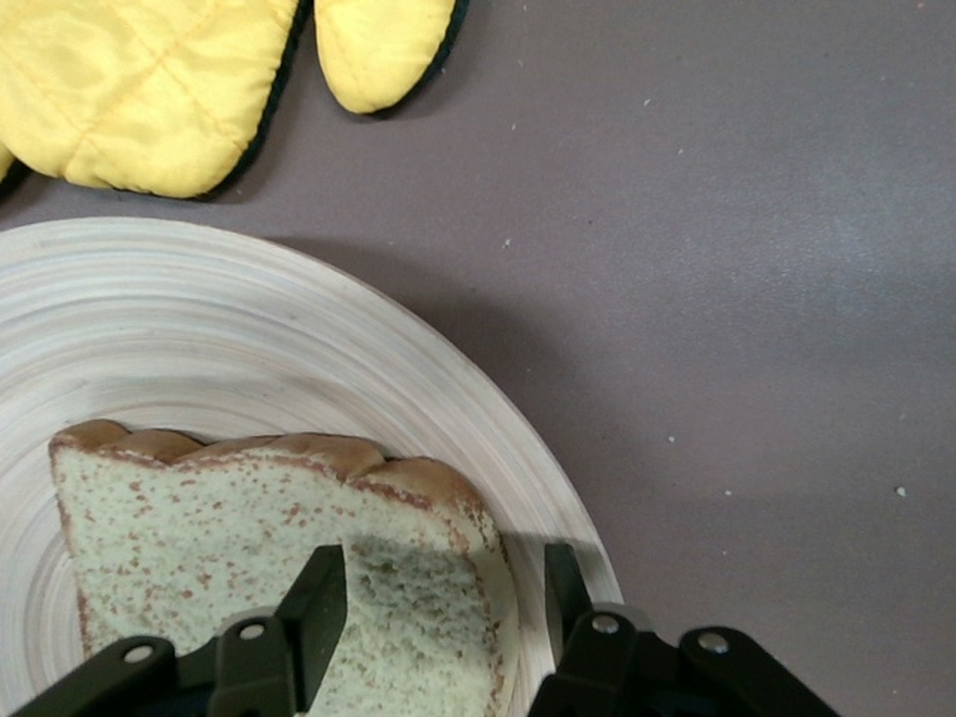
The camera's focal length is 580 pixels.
Input: Of the two upright gridlines in a rule-of-thirds overlay, which one, left or right, is more distant from the plate at (206, 332)?
A: left
B: right
Output: B
Input: If the camera rolled a half turn around its lens axis, which side of the image would the plate at (206, 332) be on, right or left?
A: left
B: right
Output: B
